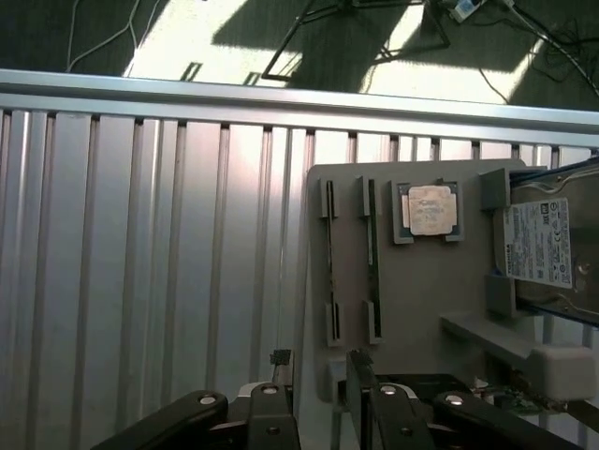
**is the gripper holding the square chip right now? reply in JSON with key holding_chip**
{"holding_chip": false}

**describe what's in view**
A two-fingered black gripper is over a ribbed metal table with a grey holder carrying a square chip, thin upright boards and a labelled drive, with sunlit floor and cables beyond.

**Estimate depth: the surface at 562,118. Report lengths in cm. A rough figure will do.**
36 cm or so.

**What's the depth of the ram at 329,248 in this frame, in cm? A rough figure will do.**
I'd say 33 cm.

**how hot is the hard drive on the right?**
Can't tell from a photo.

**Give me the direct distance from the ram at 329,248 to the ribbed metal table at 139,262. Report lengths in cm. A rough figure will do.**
I get 17 cm.

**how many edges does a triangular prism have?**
A triangular prism has nine edges.

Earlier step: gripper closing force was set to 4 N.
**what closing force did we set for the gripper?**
The gripper closing force was set to 4 N.

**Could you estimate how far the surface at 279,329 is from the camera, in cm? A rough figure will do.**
I'd estimate 34 cm.

